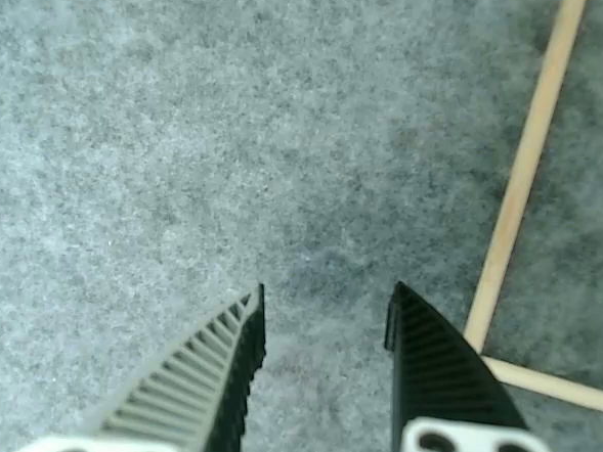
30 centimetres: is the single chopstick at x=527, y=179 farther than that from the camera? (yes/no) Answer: No
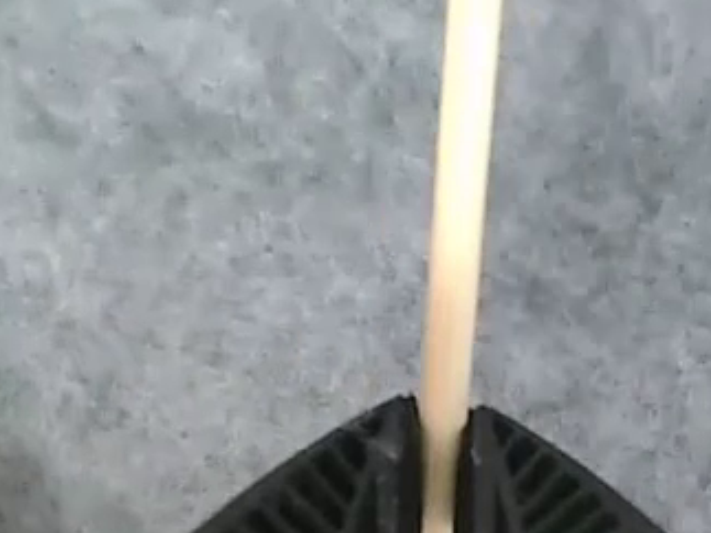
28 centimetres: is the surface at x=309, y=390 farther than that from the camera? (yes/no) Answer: No
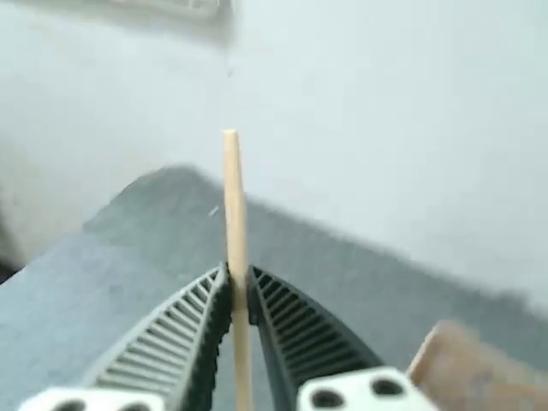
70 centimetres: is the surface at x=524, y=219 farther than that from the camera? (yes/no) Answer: No
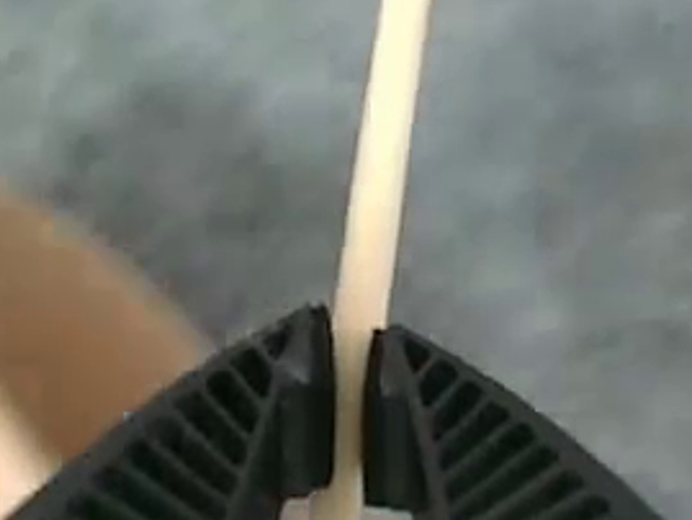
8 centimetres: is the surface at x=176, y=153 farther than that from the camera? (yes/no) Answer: Yes
